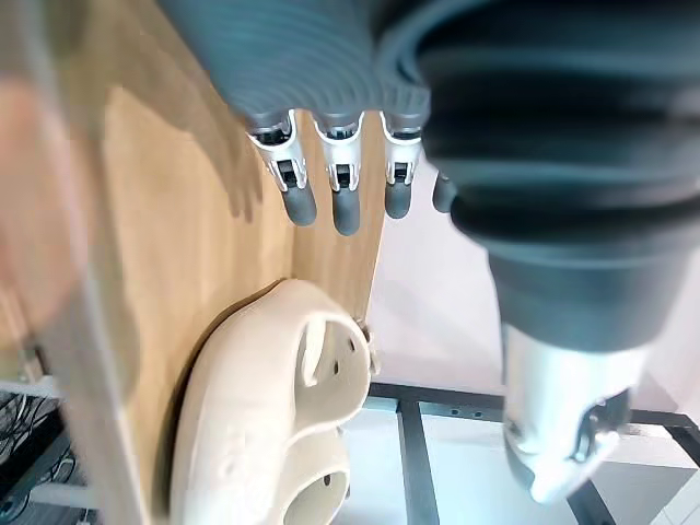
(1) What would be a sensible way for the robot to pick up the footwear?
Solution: Grip it by the rim of an opening.
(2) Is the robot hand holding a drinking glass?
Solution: No, it isn't.
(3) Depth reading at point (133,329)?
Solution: ~8.6 centimeters
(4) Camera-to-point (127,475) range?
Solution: ~9.6 centimeters
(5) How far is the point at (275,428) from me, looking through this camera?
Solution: ~13.7 centimeters
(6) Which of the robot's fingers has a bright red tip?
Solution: None; the visible fingertips are dark grey.
